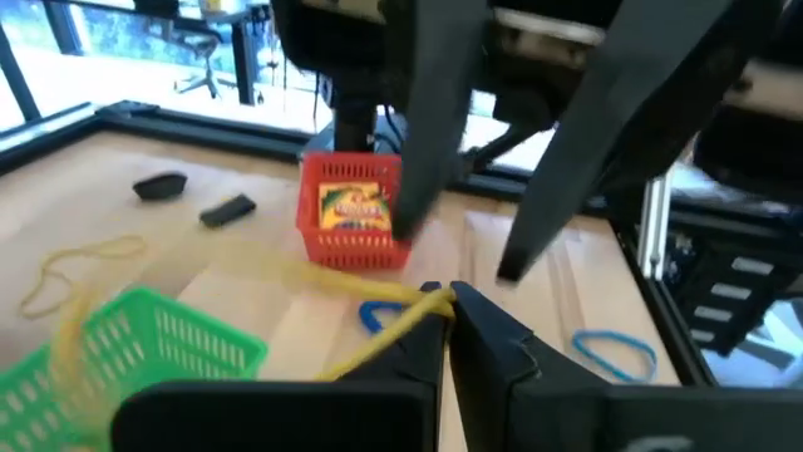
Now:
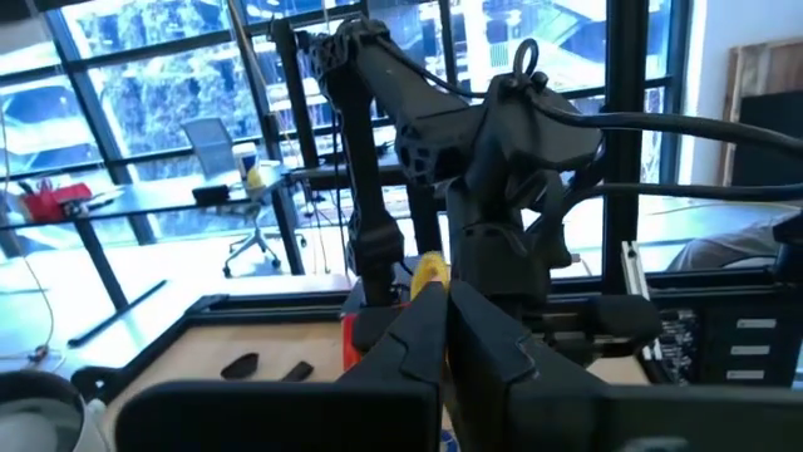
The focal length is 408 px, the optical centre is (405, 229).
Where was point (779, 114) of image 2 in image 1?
hidden
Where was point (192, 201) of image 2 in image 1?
[131, 5]
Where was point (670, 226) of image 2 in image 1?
hidden
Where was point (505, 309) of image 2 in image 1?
moved
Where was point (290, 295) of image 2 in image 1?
[236, 123]
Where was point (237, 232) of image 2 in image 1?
[185, 67]
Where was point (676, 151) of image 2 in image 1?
hidden
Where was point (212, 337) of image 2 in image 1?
[129, 147]
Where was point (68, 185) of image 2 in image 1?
out of view
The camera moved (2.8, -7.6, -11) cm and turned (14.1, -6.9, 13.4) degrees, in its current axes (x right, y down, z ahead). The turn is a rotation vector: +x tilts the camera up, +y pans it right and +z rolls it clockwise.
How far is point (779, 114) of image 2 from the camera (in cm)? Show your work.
In image 1: hidden, so can't triangulate
Depth ~ 240.7 cm
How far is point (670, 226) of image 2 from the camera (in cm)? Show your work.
In image 1: hidden, so can't triangulate
Depth ~ 249.1 cm
